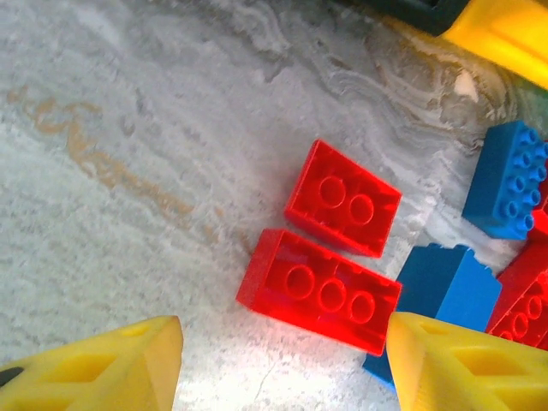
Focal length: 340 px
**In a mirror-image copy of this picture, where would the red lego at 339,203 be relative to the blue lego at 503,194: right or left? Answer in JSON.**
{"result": "right"}

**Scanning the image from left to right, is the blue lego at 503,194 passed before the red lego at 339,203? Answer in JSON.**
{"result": "no"}

